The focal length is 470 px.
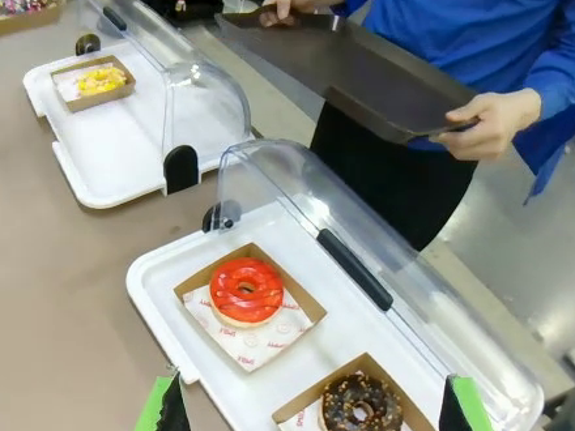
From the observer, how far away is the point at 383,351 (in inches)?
22.11

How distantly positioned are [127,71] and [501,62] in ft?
2.21

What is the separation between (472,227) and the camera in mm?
2161

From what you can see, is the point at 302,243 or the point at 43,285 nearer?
the point at 43,285

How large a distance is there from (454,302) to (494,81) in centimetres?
44.7

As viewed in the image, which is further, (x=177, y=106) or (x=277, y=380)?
(x=177, y=106)

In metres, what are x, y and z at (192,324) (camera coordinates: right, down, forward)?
(-0.113, 0.128, 0.544)

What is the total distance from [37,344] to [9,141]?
41.3 centimetres

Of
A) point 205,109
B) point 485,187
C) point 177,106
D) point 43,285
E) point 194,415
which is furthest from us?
point 485,187

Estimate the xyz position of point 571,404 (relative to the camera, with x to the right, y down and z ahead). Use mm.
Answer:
(848, 548, 1152)

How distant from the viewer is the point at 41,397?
457 millimetres

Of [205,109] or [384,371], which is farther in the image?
[205,109]

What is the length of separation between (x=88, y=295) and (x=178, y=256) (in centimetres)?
12.8

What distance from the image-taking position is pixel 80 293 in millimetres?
560

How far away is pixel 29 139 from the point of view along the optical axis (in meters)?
0.74

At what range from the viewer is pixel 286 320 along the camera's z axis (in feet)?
1.84

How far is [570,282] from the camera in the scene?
6.670 ft

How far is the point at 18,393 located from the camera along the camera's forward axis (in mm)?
454

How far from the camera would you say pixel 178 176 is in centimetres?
68.6

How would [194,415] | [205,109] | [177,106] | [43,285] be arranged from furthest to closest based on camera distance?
[205,109]
[177,106]
[43,285]
[194,415]

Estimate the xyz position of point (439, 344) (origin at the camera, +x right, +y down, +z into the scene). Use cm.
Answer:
(12.5, 10.4, 36.4)

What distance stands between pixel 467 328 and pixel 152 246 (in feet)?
1.39

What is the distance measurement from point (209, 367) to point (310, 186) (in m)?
0.23
